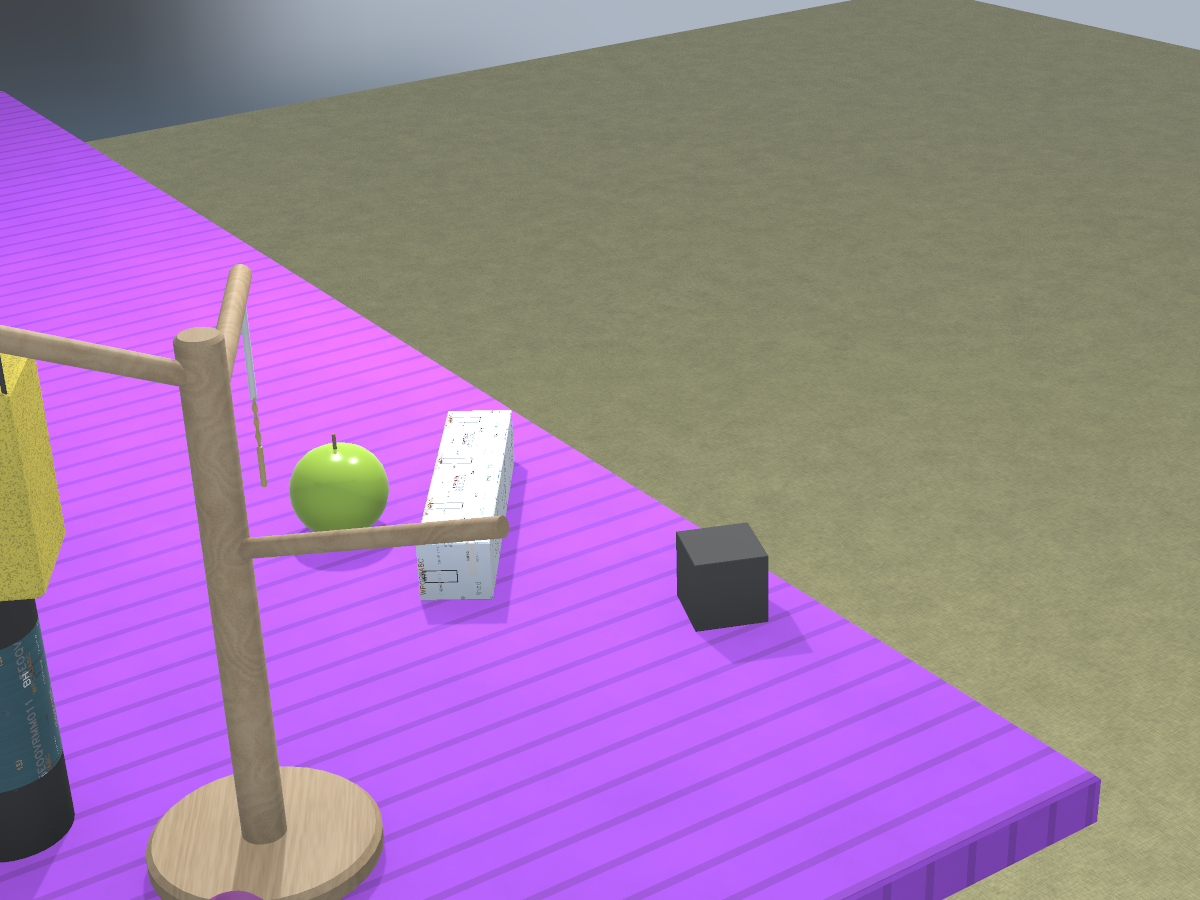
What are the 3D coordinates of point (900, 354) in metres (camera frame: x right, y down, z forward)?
(0.614, -0.195, 3.826)

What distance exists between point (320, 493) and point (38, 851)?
1.060 feet

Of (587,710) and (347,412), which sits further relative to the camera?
(347,412)

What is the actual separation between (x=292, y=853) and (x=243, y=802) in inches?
1.32

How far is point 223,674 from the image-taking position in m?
0.85

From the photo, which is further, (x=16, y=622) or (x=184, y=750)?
(x=184, y=750)

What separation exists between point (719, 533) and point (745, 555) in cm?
3.1

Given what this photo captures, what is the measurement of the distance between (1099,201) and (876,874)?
4.05 meters

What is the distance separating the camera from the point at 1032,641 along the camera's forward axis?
9.182 ft

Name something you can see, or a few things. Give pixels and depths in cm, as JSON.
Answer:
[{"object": "box", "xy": [465, 494], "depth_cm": 116.7}]

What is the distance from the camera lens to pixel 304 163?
5.23 meters

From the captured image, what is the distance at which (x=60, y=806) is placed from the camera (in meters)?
0.92

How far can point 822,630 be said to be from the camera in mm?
1080

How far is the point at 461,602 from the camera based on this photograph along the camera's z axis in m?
1.12

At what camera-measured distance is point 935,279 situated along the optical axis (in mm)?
4217

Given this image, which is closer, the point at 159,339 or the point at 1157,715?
the point at 159,339

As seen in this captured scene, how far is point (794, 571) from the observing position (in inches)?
118.80

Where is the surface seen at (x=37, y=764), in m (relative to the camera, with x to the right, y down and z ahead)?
(-0.270, 0.151, 0.899)
